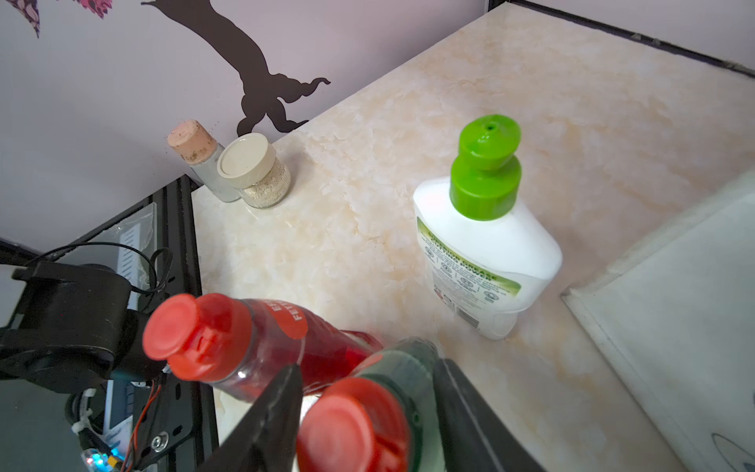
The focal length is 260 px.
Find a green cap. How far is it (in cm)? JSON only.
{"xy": [486, 169], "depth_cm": 11.0}
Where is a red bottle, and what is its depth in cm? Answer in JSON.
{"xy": [226, 341], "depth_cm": 9.7}
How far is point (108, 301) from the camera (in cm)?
23.1
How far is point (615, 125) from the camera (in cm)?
32.3
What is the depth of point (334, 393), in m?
0.071
